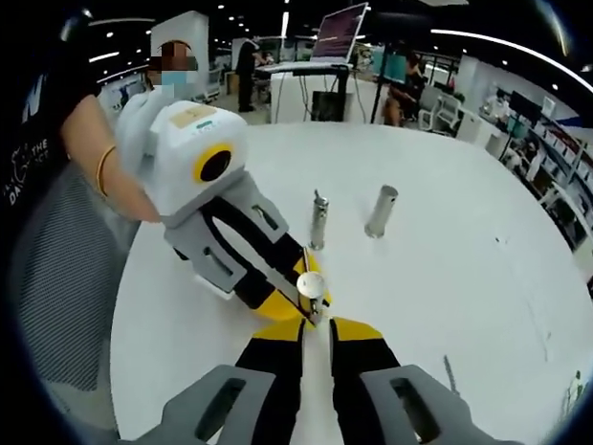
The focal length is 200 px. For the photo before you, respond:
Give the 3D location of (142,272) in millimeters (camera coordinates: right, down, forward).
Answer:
(-197, 60, 196)

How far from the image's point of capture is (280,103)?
5.654 feet

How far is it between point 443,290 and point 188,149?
0.263 meters

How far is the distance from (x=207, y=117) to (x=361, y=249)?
0.658ft

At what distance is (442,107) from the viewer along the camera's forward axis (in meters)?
2.512

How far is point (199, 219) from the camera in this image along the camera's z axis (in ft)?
0.422

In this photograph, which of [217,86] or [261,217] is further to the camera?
[217,86]

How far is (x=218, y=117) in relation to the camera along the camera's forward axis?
0.304ft

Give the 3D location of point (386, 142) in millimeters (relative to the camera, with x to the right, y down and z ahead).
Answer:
(228, -208, 454)

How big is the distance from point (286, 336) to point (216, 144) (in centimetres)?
10.2

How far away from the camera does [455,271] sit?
19.3cm

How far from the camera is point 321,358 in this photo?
0.466ft

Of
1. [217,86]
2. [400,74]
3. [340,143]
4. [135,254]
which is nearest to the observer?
[135,254]

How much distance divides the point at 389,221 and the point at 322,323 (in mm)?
165

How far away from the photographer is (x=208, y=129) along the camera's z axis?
0.287ft

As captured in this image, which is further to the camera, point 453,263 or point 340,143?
point 340,143

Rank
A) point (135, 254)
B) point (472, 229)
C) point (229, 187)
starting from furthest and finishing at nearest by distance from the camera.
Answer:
point (472, 229) → point (135, 254) → point (229, 187)

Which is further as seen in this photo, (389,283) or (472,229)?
(472,229)

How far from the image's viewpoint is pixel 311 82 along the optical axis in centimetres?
160.4

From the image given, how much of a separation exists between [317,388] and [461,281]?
0.680 ft

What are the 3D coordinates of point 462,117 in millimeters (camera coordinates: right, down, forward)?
(2681, -1779, 2139)

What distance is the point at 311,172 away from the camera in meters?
0.335

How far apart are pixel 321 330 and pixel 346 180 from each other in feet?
0.779
